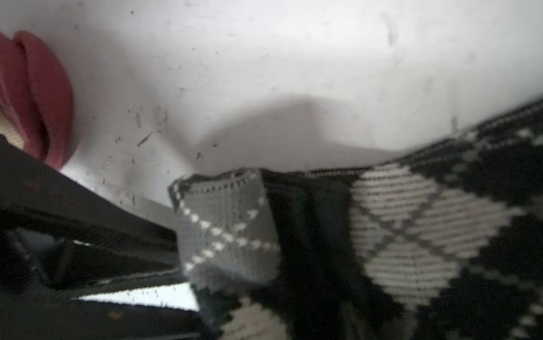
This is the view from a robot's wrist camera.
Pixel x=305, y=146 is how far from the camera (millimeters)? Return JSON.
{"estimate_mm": 98}

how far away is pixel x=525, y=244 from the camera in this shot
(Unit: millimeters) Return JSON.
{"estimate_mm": 68}

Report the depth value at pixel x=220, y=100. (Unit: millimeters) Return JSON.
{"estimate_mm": 111}

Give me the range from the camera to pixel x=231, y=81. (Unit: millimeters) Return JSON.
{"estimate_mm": 107}

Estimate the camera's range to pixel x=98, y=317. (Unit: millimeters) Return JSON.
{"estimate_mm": 83}

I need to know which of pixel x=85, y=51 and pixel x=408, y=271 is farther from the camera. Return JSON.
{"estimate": "pixel x=85, y=51"}

